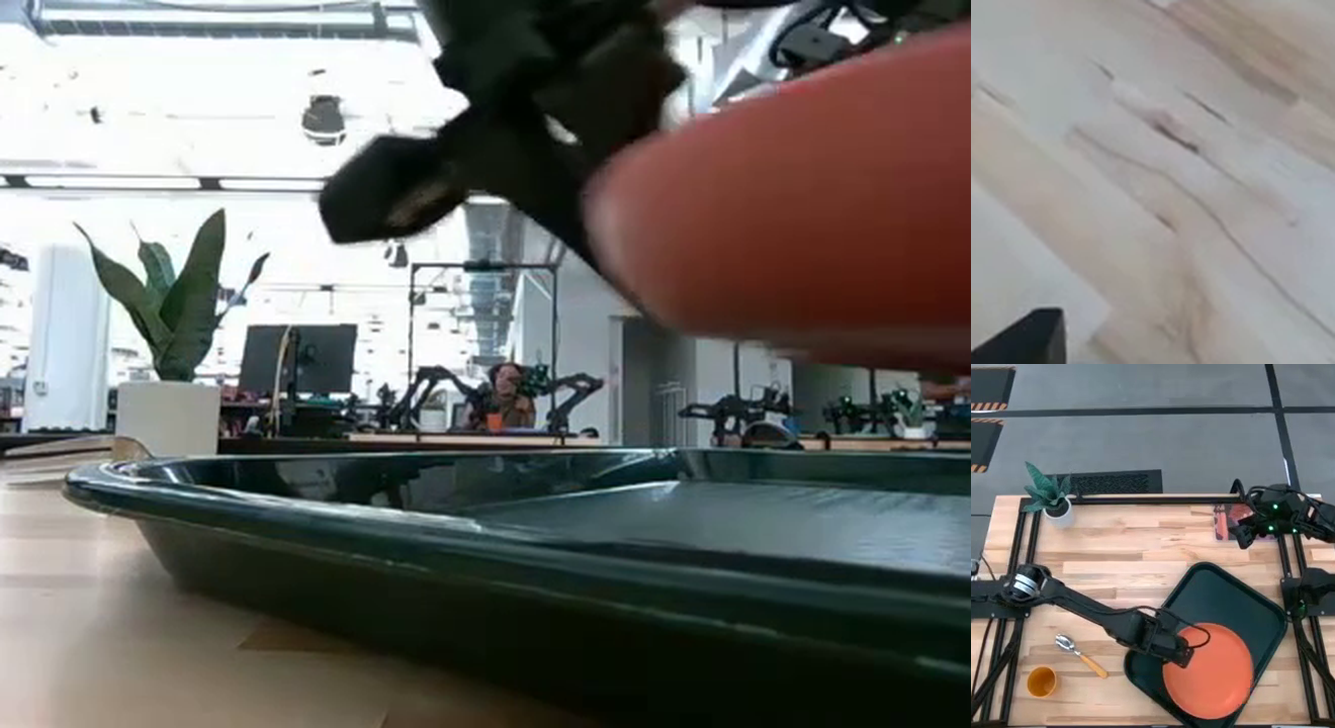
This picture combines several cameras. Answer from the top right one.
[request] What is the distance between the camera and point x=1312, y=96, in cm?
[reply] About 37.0cm
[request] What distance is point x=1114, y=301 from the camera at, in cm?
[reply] About 35.7cm
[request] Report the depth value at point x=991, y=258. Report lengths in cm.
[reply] About 38.5cm
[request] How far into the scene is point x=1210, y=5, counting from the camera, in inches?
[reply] About 16.1in
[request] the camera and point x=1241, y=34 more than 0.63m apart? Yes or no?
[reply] No
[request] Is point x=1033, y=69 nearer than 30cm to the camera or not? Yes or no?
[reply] No
